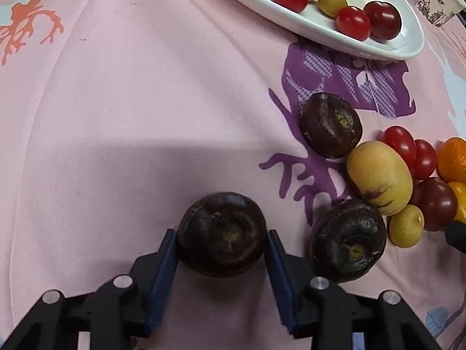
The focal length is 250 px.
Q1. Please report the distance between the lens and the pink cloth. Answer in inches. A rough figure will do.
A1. 5 in.

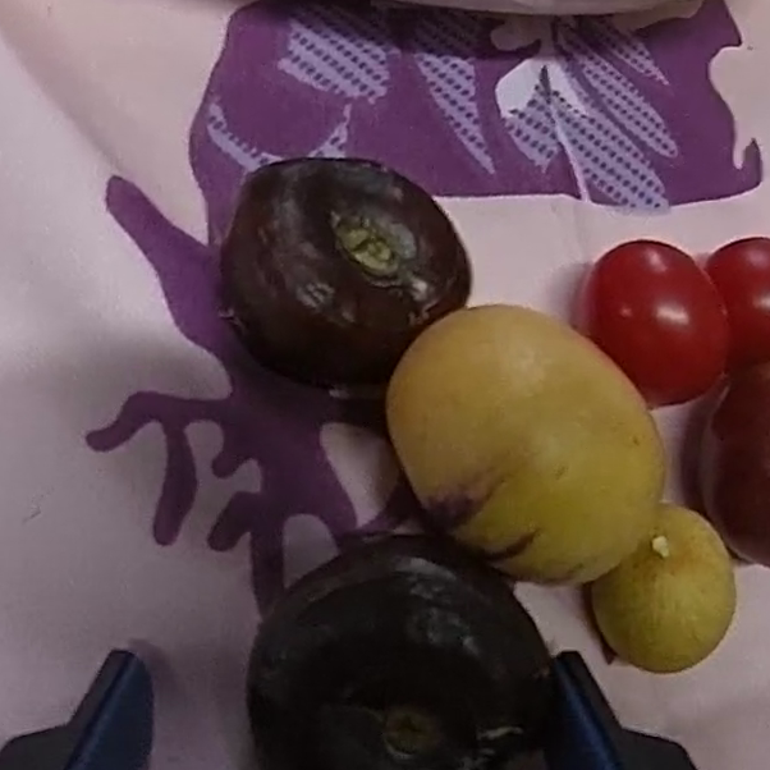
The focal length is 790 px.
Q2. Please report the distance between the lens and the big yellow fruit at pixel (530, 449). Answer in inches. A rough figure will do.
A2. 4 in.

